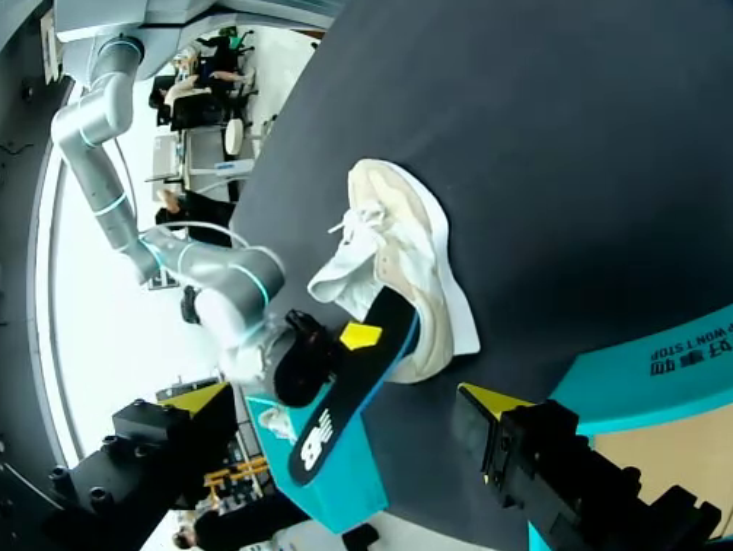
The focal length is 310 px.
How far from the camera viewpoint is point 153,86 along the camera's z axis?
301.5 cm

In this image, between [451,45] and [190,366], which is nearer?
[451,45]

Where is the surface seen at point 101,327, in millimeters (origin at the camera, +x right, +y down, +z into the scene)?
(-2678, 541, 2239)

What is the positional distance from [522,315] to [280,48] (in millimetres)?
3238

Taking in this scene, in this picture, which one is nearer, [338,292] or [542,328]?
[542,328]

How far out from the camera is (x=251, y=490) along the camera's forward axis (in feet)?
7.339

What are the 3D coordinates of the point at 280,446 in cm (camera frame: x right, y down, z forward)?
(-24.1, 49.7, 76.8)

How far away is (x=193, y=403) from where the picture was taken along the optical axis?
0.076 metres

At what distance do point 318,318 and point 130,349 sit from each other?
2918 mm

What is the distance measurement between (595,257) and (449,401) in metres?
0.263

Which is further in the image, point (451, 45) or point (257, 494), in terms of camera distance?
point (257, 494)

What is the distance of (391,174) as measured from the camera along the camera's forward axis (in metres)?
0.359

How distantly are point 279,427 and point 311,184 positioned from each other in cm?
56.2

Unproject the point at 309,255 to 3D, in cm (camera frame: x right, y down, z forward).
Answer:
(-11.9, -4.1, 64.0)

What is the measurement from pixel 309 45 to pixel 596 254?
260.8 centimetres

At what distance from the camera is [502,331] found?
1.032 feet

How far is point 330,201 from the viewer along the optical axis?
0.552 metres

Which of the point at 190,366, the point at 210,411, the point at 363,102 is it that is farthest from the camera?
the point at 190,366

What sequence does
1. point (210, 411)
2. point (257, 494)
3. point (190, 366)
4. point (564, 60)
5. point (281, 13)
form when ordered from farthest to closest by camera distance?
point (190, 366), point (257, 494), point (281, 13), point (564, 60), point (210, 411)

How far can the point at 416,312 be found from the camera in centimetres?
30.1

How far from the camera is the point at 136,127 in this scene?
2951 mm

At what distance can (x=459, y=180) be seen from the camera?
33.2 cm

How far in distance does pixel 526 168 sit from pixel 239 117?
381.9 cm
